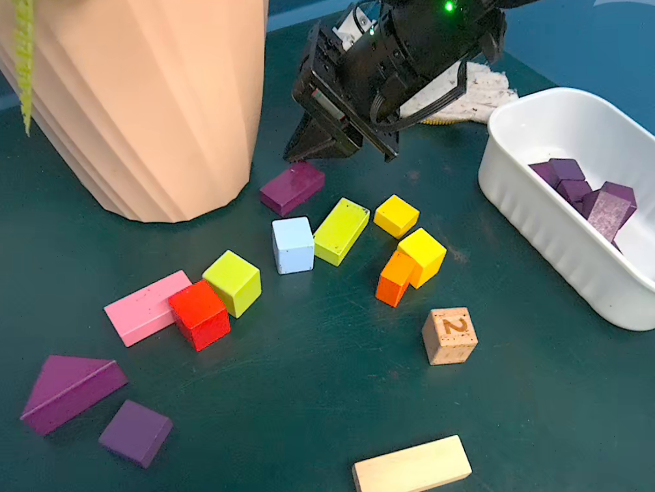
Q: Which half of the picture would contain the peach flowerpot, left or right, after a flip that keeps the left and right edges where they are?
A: left
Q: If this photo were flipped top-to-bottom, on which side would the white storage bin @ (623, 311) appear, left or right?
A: right
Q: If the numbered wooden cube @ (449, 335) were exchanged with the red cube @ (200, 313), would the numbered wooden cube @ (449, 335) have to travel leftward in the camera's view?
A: yes
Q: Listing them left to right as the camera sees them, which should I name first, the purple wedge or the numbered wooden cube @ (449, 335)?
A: the purple wedge
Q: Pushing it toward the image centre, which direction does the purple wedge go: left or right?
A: right
